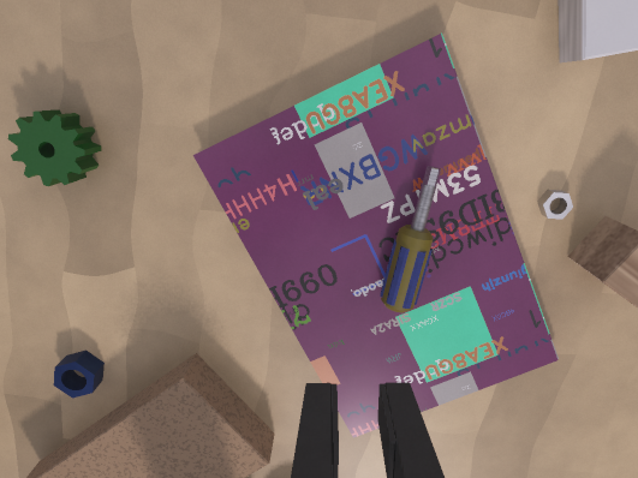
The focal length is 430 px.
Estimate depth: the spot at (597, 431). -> 31.5 cm.
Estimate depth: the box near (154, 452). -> 29.6 cm.
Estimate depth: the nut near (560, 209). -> 25.7 cm.
